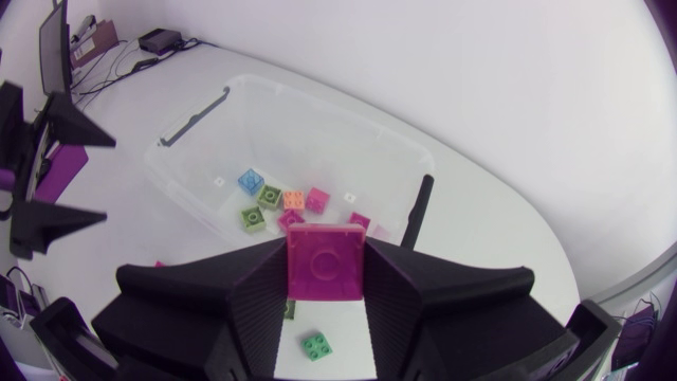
Input: Is it the spot at pixel <230, 231> or the spot at pixel <208, 17> that's closer to the camera?
A: the spot at pixel <208, 17> B: the spot at pixel <230, 231>
Output: B: the spot at pixel <230, 231>
Input: Please estimate how far the spot at pixel <528, 191> lies from the spot at pixel <230, 231>.
A: 66.8 cm B: 109.6 cm
Output: A: 66.8 cm
Input: Which sits in front relative to the camera, the spot at pixel <528, 191> or the spot at pixel <221, 131>?
A: the spot at pixel <528, 191> B: the spot at pixel <221, 131>
Output: B: the spot at pixel <221, 131>
